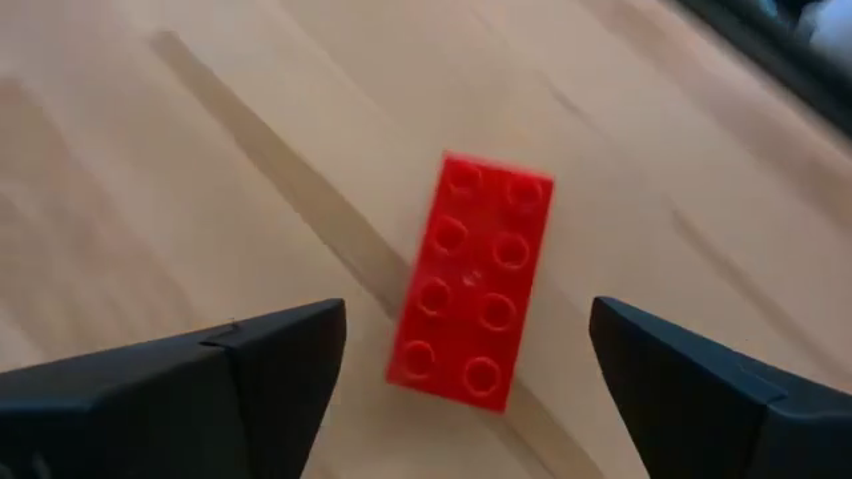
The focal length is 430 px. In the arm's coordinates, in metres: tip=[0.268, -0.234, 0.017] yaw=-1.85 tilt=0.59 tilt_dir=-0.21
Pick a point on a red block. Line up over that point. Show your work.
Red block: at (459, 330)
Going straight down, the gripper lands at: (470, 318)
Offset right in the image ≈ -0.002 m
Offset up in the image ≈ -0.003 m
Image right, in the arm's axes = (cos(yaw), sin(yaw)) = (cos(-1.85), sin(-1.85)) = (-0.276, -0.961)
Image up, in the arm's axes = (-sin(yaw), cos(yaw)) = (0.961, -0.276)
Move = offset right × image right + offset up × image up = -0.002 × (-0.276, -0.961) + (-0.003) × (0.961, -0.276) = (-0.002, 0.003) m
Goal = tip + move = (0.268, -0.234) + (-0.002, 0.003) = (0.266, -0.231) m
Length of the move = √((-0.002)² + 0.003²) = 0.004 m
Lined up before the move (within 0.02 m)? 0.004 < 0.02, so yes
